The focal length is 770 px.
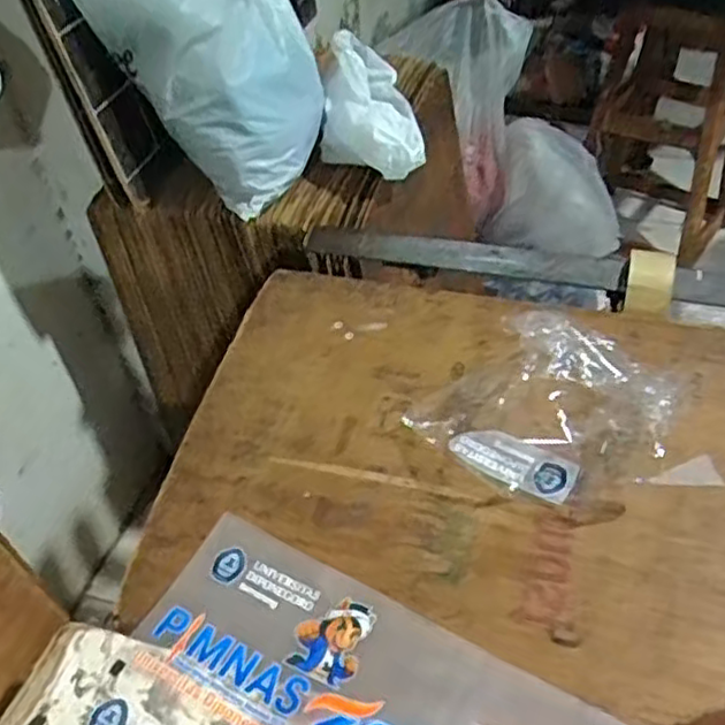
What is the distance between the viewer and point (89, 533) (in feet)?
5.130

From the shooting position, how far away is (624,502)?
27.52 inches

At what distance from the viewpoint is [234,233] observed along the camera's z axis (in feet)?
3.698

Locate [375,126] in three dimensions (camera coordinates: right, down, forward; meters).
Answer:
(0.018, -0.323, 1.044)

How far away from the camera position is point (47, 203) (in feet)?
4.298

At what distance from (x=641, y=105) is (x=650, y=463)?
169.5cm

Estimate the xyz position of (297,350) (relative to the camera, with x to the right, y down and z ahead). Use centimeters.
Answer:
(-7.2, -1.3, 84.8)

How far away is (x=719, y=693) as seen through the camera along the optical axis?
60.3 cm

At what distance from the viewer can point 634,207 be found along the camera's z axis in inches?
93.93

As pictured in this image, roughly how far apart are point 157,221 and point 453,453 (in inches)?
24.89

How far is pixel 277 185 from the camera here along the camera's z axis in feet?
3.431

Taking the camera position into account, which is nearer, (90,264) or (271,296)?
(271,296)

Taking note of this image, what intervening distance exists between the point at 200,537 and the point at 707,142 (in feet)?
6.433

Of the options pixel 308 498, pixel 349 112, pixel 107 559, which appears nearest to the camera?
pixel 308 498

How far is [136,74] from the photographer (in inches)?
39.84

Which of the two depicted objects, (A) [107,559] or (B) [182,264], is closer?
(B) [182,264]

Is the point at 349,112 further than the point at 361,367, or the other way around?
the point at 349,112

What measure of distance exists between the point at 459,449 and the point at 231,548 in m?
0.239

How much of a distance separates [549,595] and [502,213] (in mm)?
1323

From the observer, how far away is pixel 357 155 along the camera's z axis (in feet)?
3.614

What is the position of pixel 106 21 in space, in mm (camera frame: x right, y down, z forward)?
(-325, -433, 970)

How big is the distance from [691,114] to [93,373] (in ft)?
5.682

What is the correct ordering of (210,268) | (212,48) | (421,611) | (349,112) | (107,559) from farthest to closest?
1. (107,559)
2. (210,268)
3. (349,112)
4. (212,48)
5. (421,611)
